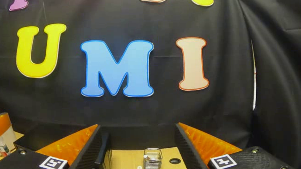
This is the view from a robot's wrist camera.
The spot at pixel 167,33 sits 0.663 meters from the camera.
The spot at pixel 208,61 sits 0.719 meters from the camera.
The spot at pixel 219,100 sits 0.761 meters from the camera.
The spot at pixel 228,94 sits 0.748 meters from the camera.
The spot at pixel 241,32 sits 0.711 meters from the camera.
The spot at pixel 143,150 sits 0.739 meters from the camera.
